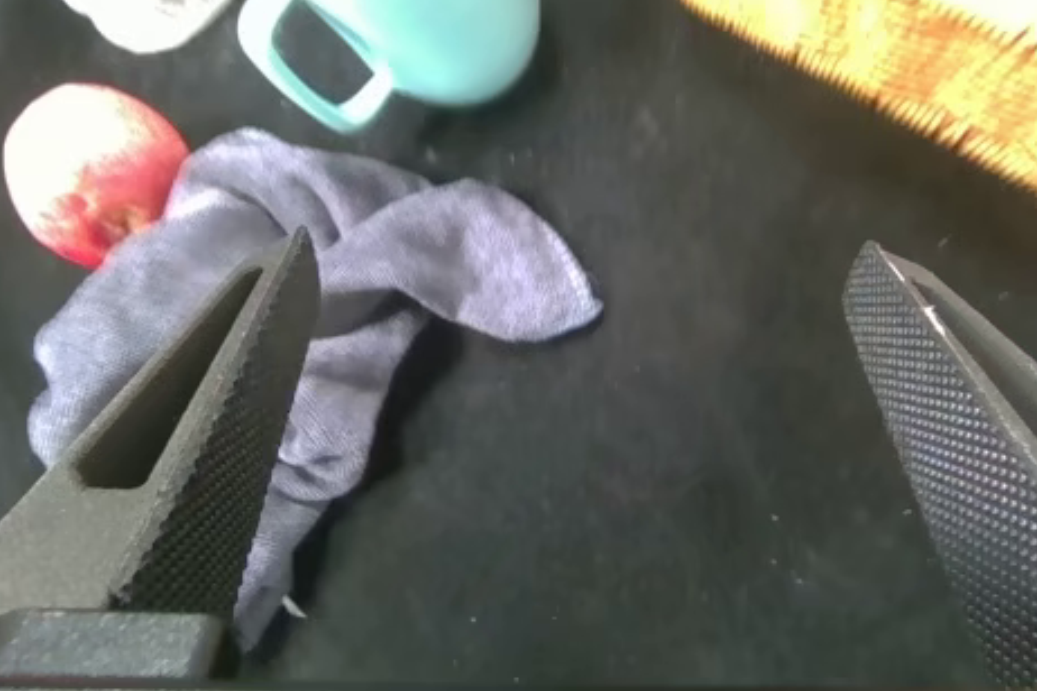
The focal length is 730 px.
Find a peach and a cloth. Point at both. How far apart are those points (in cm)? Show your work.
Peach: at (88, 169), depth ≈ 27.7 cm
Cloth: at (353, 292), depth ≈ 25.6 cm
Offset across the image ≈ 11.7 cm
Depth offset = 27.7 - 25.6 = 2.1 cm
Total distance = sqrt(offset across the image^2 + depth offset^2) = sqrt(11.7^2 + 2.1^2) = 11.9 cm
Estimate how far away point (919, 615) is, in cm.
21.3
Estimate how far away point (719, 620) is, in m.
0.227
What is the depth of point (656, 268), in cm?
26.0
